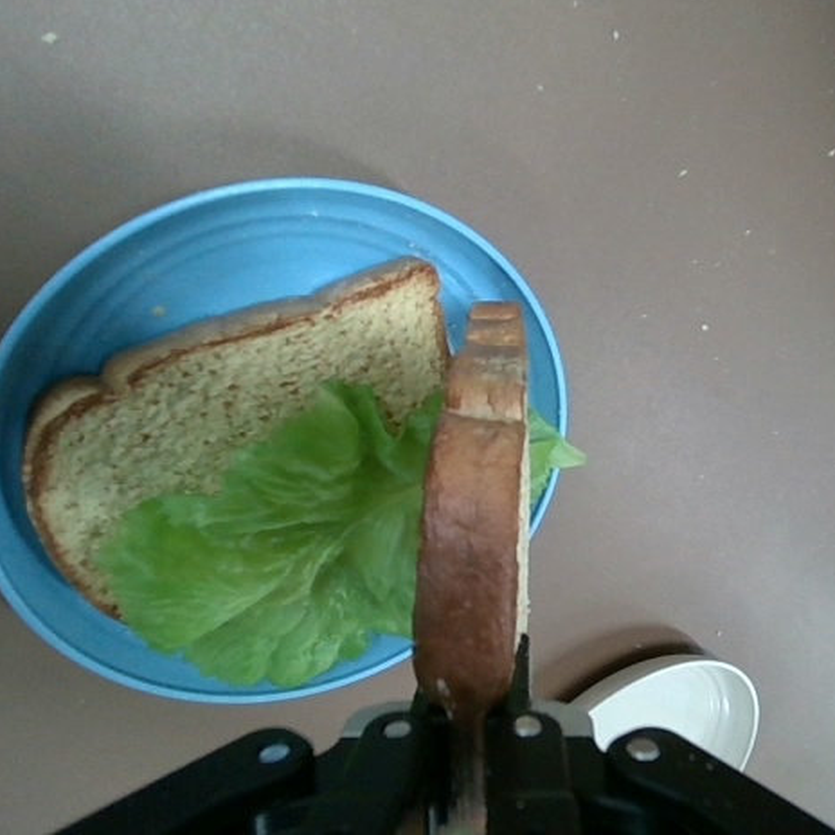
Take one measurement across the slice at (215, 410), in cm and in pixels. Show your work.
Actual span ≈ 14.8 cm
Edge pixels: (38, 532), (430, 264)
Span in the image = √((430 − 38)² + (532 − 264)²) = 475 px
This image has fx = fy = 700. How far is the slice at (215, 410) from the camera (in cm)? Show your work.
Depth = focal length × actual span / span in the image = 700 × 14.8 / 475 = 21.8 cm
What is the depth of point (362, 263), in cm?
24.1
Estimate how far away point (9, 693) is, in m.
0.252
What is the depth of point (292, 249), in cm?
22.7
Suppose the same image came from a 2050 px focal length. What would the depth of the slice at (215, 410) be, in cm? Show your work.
Depth = focal length × actual span / span in the image = 2050 × 14.8 / 475 = 63.9 cm
